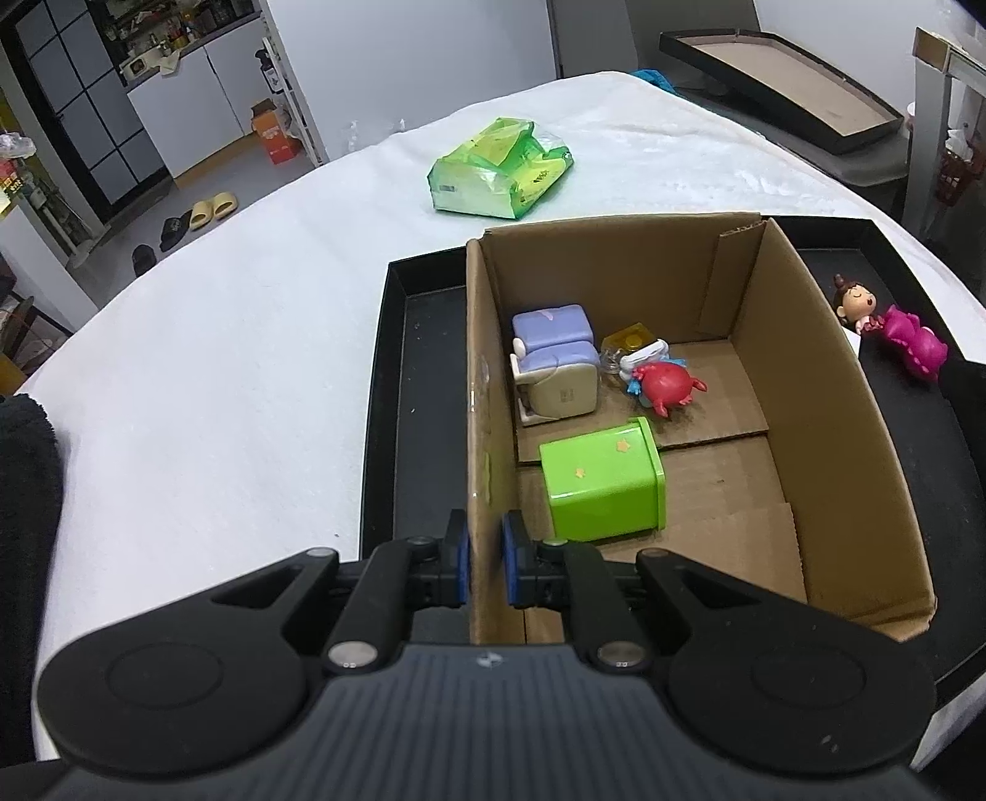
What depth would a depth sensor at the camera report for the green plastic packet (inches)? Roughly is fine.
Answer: Approximately 14 inches.
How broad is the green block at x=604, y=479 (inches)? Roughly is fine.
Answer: About 2 inches.
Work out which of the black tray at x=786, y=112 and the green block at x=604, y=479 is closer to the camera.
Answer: The green block.
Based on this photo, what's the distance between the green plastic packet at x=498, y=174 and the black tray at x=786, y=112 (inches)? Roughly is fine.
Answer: I'd say 18 inches.
